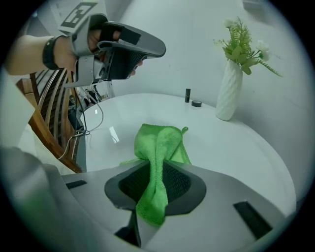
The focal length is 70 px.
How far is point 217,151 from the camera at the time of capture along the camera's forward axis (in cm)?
13.2

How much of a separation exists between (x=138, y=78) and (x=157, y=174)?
986mm

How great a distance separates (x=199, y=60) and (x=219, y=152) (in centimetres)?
44.3

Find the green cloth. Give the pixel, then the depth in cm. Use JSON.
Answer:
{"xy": [161, 140], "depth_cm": 12.4}

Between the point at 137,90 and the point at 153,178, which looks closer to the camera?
the point at 153,178

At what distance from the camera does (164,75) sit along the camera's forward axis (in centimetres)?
50.7

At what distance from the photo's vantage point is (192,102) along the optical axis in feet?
1.122

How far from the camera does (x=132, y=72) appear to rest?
0.131m

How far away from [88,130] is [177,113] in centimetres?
35.8

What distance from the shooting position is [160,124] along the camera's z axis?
23.2 centimetres

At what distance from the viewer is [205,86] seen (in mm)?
332

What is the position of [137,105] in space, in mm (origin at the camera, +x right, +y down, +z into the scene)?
(-114, -110, 401)

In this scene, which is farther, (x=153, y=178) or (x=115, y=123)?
(x=115, y=123)

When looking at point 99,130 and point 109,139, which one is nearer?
point 109,139

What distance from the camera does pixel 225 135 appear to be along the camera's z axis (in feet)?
0.538

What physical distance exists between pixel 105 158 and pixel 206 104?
1.627 feet

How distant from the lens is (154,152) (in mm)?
114

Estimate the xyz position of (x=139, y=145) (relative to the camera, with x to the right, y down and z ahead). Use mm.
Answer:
(-32, 37, 126)
